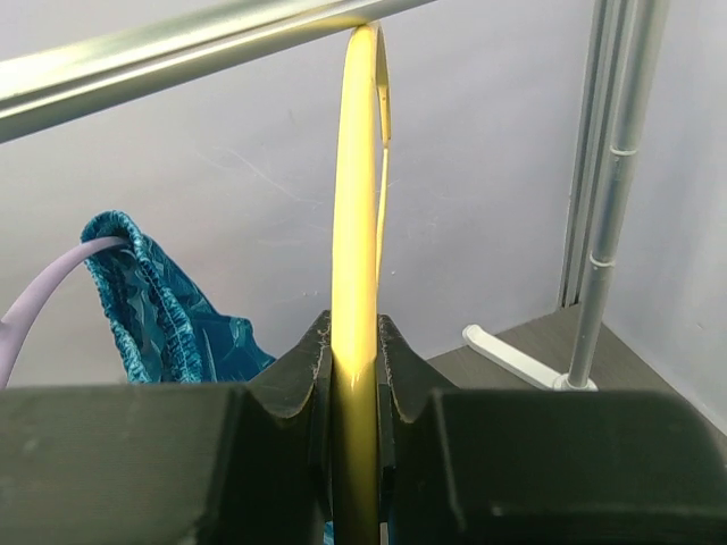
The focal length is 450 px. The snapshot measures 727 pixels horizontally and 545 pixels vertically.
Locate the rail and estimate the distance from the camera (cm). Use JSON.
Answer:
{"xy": [172, 51], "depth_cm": 14.4}

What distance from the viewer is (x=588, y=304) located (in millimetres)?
491

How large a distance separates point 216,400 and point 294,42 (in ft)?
0.55

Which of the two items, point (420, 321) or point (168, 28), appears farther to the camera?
point (420, 321)

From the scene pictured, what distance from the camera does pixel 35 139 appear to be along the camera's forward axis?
17.22 inches

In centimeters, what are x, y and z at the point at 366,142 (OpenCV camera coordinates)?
(0.0, -3.8, 13.2)

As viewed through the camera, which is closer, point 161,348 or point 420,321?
point 161,348

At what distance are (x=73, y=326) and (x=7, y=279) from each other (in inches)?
3.63

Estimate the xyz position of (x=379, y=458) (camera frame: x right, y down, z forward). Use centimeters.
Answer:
(0.3, 3.9, 9.2)

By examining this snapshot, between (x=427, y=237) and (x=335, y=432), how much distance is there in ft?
1.82

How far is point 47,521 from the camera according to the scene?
0.03 metres

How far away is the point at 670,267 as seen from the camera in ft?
1.84

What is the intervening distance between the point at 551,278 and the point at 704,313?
246 mm

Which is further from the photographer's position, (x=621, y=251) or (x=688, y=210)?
(x=621, y=251)

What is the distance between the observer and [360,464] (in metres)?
0.09

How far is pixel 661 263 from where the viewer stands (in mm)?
573

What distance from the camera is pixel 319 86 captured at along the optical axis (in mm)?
483

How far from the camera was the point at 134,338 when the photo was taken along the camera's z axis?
24.5 cm
